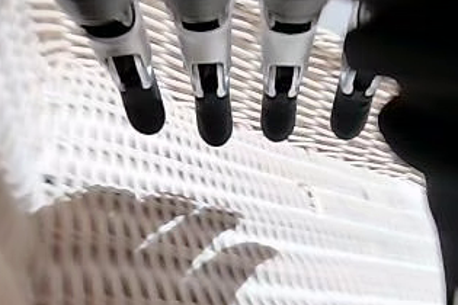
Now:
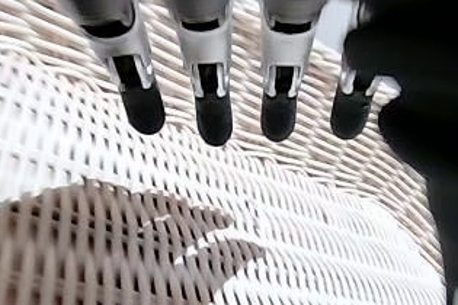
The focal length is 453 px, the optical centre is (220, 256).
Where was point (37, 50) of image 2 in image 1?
hidden
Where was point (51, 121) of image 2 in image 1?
hidden
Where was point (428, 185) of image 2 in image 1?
on the gripper
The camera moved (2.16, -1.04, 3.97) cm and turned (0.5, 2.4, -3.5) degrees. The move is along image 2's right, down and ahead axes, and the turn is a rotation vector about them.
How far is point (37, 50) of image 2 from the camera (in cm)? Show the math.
Match in image 1: hidden, so can't triangulate
Estimated depth ≈ 19.1 cm
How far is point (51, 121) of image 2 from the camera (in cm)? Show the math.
Match in image 1: hidden, so can't triangulate
Estimated depth ≈ 17.4 cm
